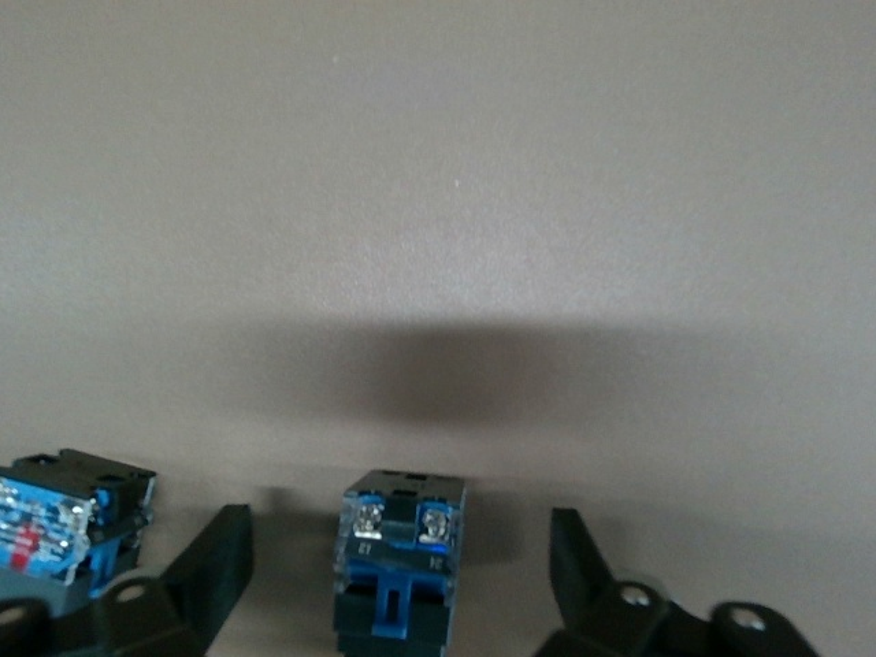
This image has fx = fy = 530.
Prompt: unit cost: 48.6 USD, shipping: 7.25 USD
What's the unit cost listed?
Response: 48.6 USD

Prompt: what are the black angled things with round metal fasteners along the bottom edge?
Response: The gripper's fingers

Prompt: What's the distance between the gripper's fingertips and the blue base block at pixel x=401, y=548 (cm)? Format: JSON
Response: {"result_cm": 3.3}

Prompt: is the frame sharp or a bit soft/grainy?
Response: A bit soft and grainy

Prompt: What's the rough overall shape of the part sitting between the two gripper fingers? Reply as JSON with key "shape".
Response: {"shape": "rectangular block"}

